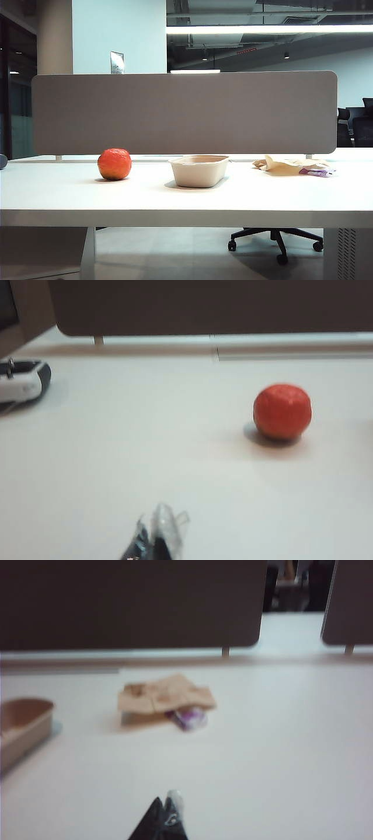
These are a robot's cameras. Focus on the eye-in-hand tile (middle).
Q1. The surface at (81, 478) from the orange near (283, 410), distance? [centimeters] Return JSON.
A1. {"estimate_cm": 25.6}

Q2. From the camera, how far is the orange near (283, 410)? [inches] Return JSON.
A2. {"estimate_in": 15.7}

